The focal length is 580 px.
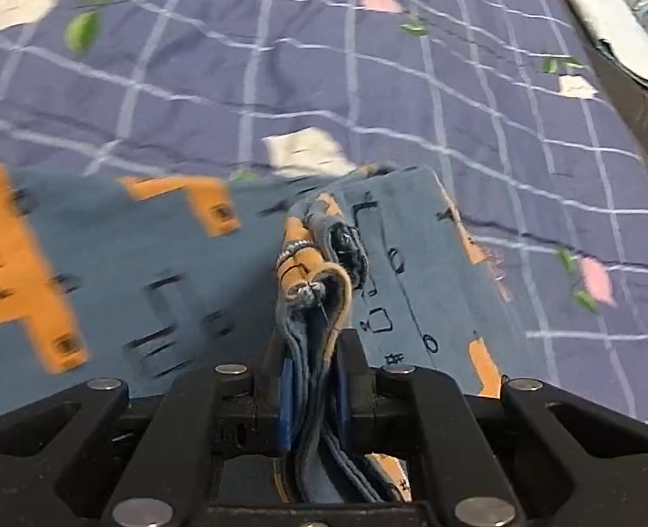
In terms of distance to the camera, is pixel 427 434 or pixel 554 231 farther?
pixel 554 231

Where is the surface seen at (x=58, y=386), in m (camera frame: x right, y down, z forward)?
(-0.096, 0.047, 0.195)

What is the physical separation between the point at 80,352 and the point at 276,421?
0.440ft

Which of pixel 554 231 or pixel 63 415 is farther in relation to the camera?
pixel 554 231

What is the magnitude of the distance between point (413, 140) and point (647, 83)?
31.39 inches

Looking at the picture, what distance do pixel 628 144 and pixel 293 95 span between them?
1.211 ft

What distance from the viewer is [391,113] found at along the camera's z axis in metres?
0.363

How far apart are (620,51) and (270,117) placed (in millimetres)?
862

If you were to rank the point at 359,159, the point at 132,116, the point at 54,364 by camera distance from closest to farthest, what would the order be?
the point at 54,364, the point at 132,116, the point at 359,159

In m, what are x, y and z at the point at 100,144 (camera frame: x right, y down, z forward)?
(-0.106, -0.055, 0.259)

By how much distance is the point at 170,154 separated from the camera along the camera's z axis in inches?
11.00

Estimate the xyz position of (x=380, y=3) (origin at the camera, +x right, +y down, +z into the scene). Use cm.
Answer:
(4.6, -20.7, 43.5)

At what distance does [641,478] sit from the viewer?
66 mm

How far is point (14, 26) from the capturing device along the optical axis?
0.259 metres

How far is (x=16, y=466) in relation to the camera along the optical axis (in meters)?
0.069

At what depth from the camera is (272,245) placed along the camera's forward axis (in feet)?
0.880

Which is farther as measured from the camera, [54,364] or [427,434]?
[54,364]

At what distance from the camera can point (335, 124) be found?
334mm

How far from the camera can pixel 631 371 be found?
359mm

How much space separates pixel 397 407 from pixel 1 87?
9.59 inches

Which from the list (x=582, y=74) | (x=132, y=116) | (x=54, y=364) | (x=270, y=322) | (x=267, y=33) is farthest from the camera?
(x=582, y=74)

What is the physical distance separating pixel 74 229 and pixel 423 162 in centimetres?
21.6

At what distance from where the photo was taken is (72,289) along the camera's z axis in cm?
21.6
